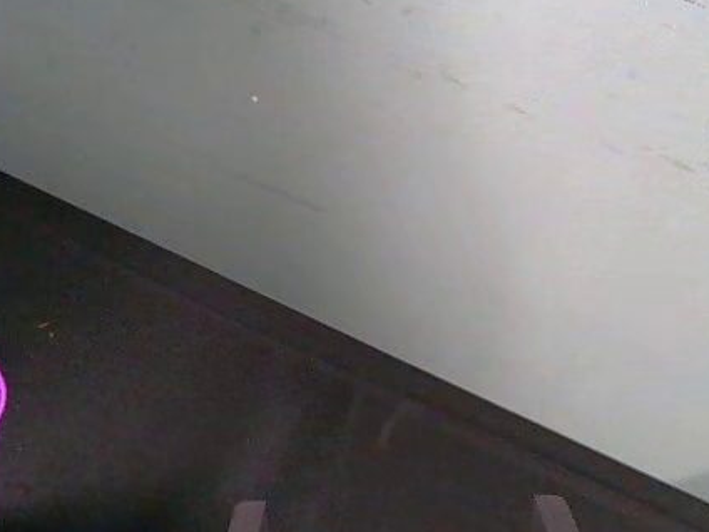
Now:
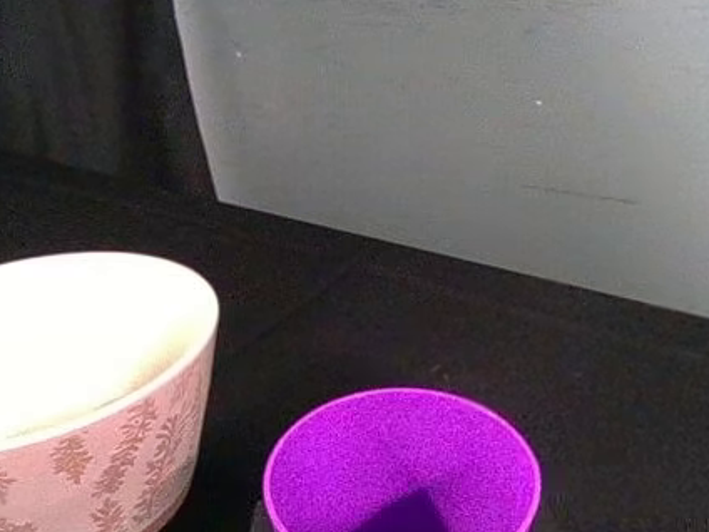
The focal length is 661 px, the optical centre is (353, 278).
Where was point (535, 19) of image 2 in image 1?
[264, 21]
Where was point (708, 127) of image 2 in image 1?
[386, 160]
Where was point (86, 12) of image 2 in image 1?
out of view
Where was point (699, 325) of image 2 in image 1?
[304, 325]
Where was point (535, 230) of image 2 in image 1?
[233, 216]
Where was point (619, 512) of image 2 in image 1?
[165, 472]
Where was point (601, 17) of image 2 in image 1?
[319, 38]
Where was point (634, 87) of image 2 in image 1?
[335, 109]
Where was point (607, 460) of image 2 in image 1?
[175, 428]
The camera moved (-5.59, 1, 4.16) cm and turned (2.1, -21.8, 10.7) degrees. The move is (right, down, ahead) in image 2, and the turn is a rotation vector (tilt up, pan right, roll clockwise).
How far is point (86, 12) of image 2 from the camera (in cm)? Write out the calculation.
Match in image 1: out of view, so can't triangulate
Estimated depth ≈ 80.8 cm
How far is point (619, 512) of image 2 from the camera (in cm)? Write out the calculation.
Match in image 1: (165, 472)
Lens distortion: small
With the camera's turn undone = (165, 472) rotated by (-2.1, 21.8, -10.7) degrees = (460, 502)
Disparity in x = 460 - 619 = -159 px
Pixels from centre = 460 - 353 = 107 px
Depth = (focal length · move right - pixels from centre · move ahead) / disparity = (661 · (-5.59) - 107 · 4.16) / (-159) = (-3694.99 - 445.12) / (-159) = -4140.11 / (-159) = 26.0 cm
